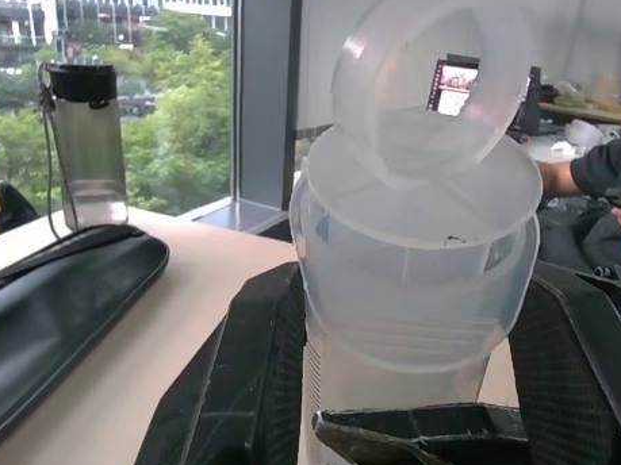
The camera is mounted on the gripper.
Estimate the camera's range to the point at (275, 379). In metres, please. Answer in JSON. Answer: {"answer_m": 0.069}
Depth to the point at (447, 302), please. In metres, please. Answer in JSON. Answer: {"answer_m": 0.081}
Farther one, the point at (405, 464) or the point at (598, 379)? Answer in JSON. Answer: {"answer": "point at (405, 464)"}
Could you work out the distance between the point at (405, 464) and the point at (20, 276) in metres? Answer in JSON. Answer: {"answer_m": 0.457}
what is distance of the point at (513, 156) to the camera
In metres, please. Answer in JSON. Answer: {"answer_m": 0.087}
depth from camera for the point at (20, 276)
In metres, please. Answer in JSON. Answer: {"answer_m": 0.471}
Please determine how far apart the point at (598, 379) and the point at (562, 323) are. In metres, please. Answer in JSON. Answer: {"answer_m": 0.012}
